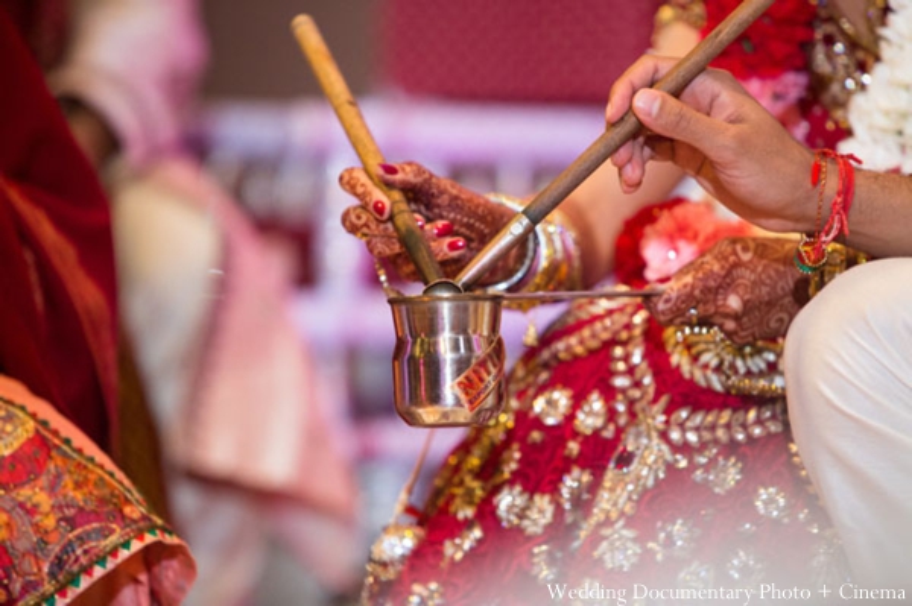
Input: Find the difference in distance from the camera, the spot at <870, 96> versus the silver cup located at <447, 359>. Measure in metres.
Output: 0.24 m
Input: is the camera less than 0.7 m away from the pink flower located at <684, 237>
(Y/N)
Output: N
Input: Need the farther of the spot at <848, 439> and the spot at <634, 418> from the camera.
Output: the spot at <634, 418>
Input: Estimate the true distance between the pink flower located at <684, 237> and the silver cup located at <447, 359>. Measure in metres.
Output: 0.34 m
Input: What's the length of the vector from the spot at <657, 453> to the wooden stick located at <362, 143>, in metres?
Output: 0.31 m
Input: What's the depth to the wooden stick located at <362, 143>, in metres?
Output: 1.47 m
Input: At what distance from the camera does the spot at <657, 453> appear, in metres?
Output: 1.48 m
